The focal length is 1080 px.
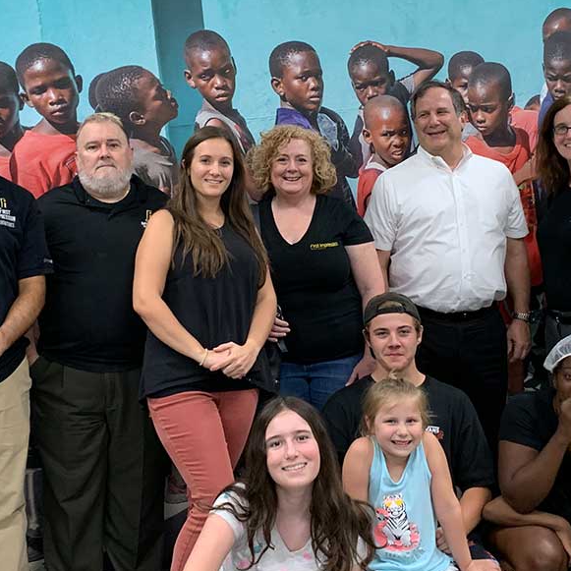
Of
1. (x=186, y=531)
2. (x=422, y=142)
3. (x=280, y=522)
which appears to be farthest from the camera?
(x=422, y=142)

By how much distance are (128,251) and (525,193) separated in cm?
161

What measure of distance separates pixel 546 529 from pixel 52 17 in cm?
239

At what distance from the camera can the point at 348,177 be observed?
4.09 metres

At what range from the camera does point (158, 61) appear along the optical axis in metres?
3.88

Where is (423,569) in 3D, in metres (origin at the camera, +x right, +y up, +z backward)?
(0.39, -0.80, -3.09)

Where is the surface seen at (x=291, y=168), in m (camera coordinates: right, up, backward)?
(0.02, 0.39, -3.60)

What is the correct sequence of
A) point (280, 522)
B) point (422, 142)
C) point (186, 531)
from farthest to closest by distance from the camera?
point (422, 142), point (186, 531), point (280, 522)

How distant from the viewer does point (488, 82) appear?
4.18 m

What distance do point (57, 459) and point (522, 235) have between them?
184 centimetres

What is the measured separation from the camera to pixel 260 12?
13.0 feet

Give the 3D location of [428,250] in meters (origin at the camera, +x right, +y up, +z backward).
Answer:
(0.51, 0.13, -3.84)

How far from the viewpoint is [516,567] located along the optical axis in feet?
10.9

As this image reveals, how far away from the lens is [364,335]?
371 cm

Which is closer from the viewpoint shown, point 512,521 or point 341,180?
point 512,521

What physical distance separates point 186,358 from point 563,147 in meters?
1.58

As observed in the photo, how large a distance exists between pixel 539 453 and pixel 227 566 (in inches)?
45.1

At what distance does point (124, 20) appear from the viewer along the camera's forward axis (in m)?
3.85

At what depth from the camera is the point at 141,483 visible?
3.73 meters

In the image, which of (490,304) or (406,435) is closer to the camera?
(406,435)

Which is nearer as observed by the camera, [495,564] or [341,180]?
[495,564]

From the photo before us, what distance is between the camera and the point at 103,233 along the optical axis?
3.55m

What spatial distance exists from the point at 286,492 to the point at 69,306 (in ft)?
3.84
